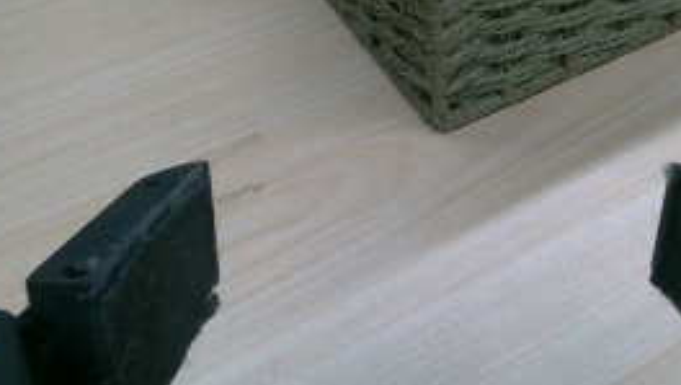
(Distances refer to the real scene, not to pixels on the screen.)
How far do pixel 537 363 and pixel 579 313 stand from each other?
20 mm

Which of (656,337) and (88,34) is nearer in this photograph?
(656,337)

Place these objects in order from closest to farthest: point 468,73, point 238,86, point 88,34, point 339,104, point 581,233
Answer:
point 581,233
point 468,73
point 339,104
point 238,86
point 88,34

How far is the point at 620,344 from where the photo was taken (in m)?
0.153

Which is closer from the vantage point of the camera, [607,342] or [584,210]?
[607,342]

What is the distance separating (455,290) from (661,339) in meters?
0.059

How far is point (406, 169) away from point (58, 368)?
153mm

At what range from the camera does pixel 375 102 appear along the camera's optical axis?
237mm

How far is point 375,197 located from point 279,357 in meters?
0.065

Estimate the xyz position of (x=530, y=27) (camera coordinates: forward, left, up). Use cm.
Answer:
(19.7, -7.0, 6.1)

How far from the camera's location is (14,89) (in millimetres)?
294

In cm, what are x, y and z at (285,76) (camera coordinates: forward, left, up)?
(26.0, 2.5, 5.4)

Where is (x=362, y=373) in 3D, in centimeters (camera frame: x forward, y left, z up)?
(16.4, -0.7, -5.2)

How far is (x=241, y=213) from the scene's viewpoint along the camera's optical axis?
0.696ft

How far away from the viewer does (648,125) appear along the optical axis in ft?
0.658

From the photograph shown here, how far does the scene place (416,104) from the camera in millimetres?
225

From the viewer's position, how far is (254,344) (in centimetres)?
17.6

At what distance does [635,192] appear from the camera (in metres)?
0.183

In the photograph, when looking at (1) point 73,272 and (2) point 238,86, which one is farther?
(2) point 238,86

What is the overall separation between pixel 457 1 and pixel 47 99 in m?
0.210

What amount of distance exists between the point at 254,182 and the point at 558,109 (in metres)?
0.123

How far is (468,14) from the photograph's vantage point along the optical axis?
0.184 metres

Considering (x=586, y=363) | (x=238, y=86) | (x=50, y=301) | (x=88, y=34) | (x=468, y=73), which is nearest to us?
(x=50, y=301)
